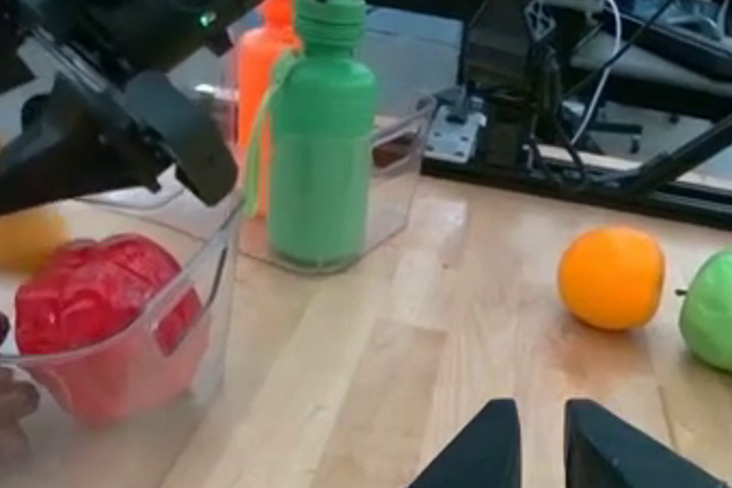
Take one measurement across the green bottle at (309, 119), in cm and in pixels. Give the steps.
True size ≈ 6.6 cm
Opposite edges: (270, 119), (372, 119)
Apparent size = 372 - 270 = 102 px
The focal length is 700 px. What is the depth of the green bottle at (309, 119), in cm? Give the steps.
Distance from the camera = focal length * true size / apparent size = 700 * 6.6 / 102 = 45.3 cm
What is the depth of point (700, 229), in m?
0.70
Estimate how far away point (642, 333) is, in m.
0.51
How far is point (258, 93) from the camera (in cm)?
50.7
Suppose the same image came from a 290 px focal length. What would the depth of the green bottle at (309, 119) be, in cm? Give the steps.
Distance from the camera = focal length * true size / apparent size = 290 * 6.6 / 102 = 18.8 cm
